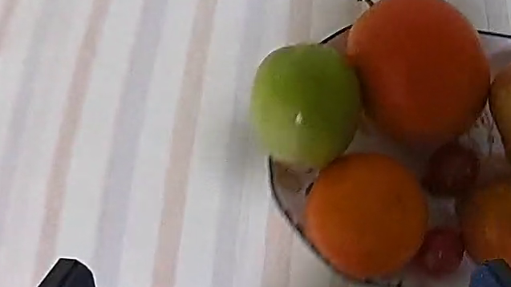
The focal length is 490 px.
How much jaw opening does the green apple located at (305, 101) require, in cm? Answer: Close to 5.3 cm.
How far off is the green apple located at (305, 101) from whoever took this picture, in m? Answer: I'd estimate 0.226 m.
